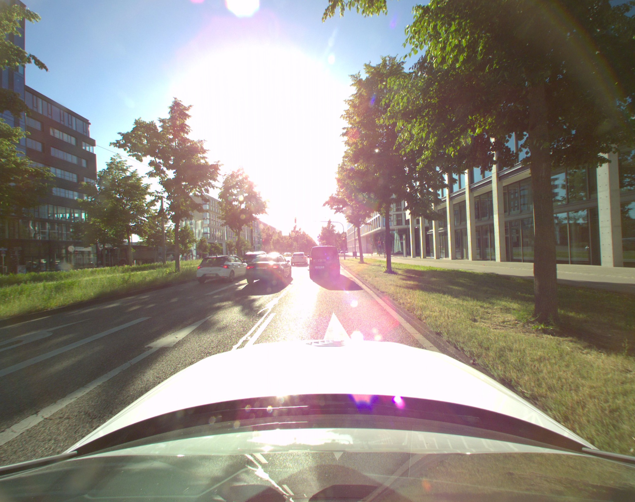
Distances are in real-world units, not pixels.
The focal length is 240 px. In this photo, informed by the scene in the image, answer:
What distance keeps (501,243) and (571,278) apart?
37.1 ft

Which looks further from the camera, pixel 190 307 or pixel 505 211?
pixel 505 211

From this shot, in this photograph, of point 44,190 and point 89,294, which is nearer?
point 89,294

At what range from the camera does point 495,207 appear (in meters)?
19.7

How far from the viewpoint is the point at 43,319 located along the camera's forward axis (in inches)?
244

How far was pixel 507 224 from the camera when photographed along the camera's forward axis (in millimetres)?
23165

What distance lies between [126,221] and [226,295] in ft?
65.9

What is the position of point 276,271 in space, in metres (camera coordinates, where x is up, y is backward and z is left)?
(-0.98, -10.81, 2.07)

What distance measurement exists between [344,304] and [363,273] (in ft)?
23.3

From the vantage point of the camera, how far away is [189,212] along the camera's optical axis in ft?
49.1

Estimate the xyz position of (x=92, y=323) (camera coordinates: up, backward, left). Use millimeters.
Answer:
(-1734, -5673, 5467)

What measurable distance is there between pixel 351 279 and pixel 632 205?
30.4 meters

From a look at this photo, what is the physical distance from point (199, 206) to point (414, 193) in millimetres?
12808

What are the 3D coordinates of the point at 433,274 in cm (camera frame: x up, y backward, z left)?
(-127, -1238, -584)

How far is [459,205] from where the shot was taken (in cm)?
2841

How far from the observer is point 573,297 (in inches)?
236

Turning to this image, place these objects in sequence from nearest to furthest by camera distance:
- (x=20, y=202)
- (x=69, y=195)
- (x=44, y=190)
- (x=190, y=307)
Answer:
(x=190, y=307), (x=20, y=202), (x=44, y=190), (x=69, y=195)

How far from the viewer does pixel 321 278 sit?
43.4 feet

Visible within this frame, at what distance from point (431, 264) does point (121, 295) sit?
2175 cm

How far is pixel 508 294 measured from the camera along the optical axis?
6.70 metres

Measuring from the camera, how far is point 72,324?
567 centimetres

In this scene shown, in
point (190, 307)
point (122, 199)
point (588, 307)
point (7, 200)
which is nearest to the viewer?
point (588, 307)

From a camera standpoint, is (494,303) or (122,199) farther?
(122,199)
